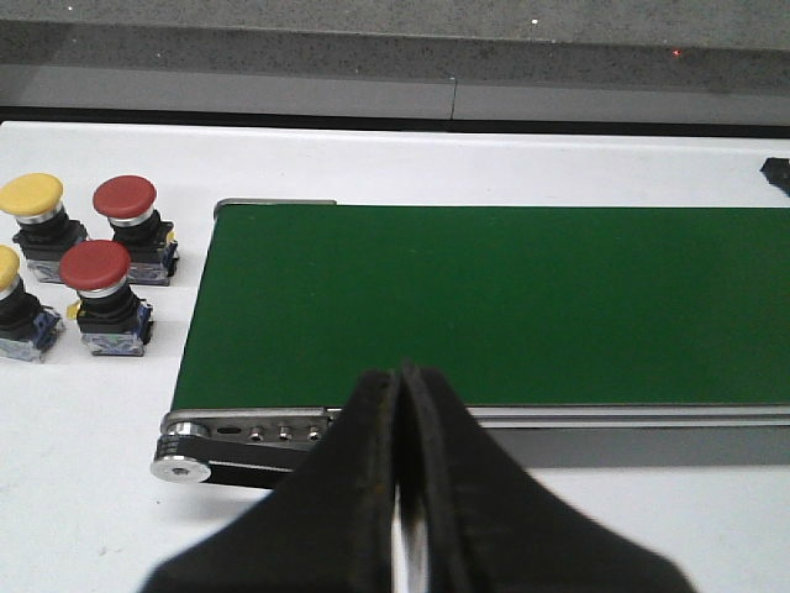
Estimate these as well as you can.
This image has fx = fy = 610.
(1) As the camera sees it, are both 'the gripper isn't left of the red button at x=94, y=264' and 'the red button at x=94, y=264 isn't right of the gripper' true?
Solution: yes
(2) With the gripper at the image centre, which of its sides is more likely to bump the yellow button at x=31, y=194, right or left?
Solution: left
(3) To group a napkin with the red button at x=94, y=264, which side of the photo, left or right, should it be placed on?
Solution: left
